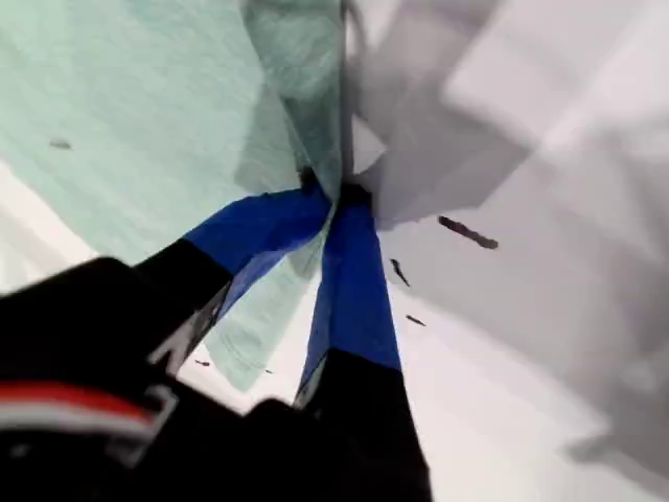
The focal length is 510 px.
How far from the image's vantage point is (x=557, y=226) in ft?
0.411

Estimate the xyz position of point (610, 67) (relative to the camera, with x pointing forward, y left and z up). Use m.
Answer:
(0.098, -0.053, 0.035)

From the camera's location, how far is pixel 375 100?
13.0cm

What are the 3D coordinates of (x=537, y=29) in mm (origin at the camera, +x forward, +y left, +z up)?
(101, -40, 43)

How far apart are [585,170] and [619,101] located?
1.7 cm

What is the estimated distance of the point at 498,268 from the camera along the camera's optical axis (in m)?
0.142

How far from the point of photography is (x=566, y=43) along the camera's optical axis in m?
0.100

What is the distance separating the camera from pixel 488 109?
0.116 m

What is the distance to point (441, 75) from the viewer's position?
0.117m

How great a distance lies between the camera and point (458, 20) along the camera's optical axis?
10.8cm

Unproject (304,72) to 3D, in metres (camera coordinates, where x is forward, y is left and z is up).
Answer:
(0.127, 0.007, 0.044)

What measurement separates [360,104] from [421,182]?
26mm

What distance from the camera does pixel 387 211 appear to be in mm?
149

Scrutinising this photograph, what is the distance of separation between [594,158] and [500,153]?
2.0 cm

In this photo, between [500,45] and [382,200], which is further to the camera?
[382,200]

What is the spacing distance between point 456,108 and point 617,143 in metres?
0.034

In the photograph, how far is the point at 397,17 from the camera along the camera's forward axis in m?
0.114

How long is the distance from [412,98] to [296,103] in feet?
0.098

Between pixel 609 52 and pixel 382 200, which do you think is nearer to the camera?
pixel 609 52
